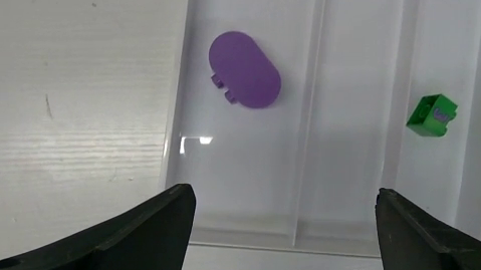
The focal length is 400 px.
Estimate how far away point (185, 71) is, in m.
0.320
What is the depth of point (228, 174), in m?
0.330
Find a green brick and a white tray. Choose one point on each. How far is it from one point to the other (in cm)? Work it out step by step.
Green brick: pixel (434, 112), depth ≈ 32.4 cm
White tray: pixel (374, 18), depth ≈ 34.4 cm
Gap in the image plane ≈ 9.6 cm
Depth gap = 34.4 - 32.4 = 2.0 cm
Total distance = sqrt(gap in the image plane^2 + depth gap^2) = sqrt(9.6^2 + 2.0^2) = 9.8 cm
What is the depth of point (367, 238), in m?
0.354
